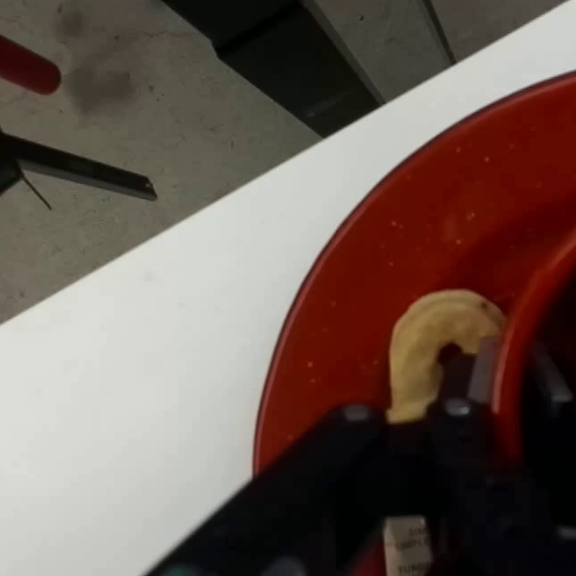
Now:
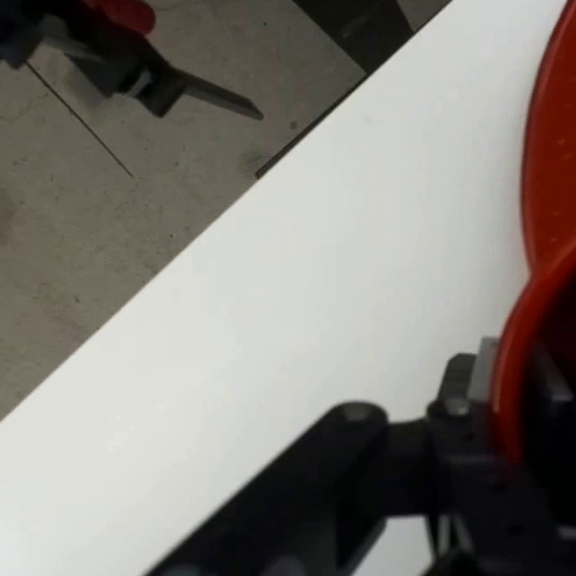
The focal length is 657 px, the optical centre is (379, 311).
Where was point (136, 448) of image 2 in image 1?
out of view
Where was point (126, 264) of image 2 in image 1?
[79, 271]
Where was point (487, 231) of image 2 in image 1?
[248, 423]
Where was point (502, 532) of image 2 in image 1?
on the gripper
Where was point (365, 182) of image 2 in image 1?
[136, 339]
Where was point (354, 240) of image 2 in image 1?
[113, 396]
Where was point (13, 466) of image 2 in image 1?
out of view
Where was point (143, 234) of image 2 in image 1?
[103, 245]
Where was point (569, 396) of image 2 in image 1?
on the gripper
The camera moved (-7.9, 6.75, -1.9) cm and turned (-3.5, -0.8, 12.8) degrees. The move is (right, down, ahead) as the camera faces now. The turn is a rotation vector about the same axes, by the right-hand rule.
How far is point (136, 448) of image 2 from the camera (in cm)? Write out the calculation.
Same point in image 1: out of view, so can't triangulate
Depth by eye ≈ 30.9 cm
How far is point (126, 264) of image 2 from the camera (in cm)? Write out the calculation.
Same point in image 1: (79, 271)
Lens distortion: small
With the camera's turn undone = (79, 271) rotated by (3.5, 0.8, -12.8) degrees = (83, 298)
Parallax in x = 83 − 126 = -43 px
Pixels from centre = 83 − 379 = -296 px
Depth = (focal length × move right − pixels from centre × move ahead) ÷ parallax = (657 × (-7.9) − (-296) × (-1.9)) ÷ (-43) = (-5190.3 − 562.4) ÷ (-43) = -5752.7 ÷ (-43) = 133.8 cm
